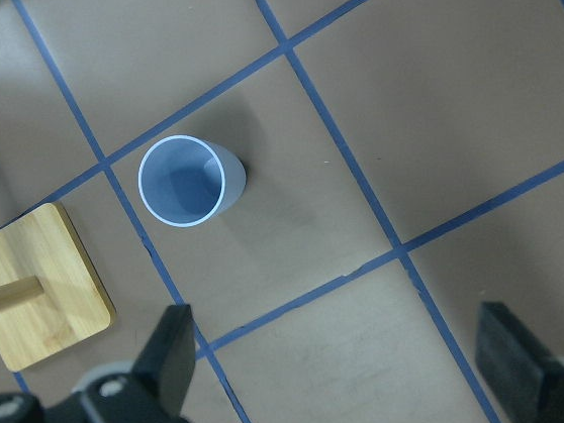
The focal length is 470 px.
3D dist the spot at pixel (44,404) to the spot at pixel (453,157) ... 54.9 centimeters.
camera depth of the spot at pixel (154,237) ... 53.1 centimeters.
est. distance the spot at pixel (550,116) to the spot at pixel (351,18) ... 21.0 centimeters.
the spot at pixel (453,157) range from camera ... 45.1 centimeters.
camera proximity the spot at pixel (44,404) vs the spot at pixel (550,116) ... The spot at pixel (550,116).
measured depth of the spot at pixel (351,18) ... 45.9 centimeters.
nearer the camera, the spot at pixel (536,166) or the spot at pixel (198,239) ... The spot at pixel (536,166).
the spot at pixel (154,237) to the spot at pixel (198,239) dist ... 5.2 centimeters.
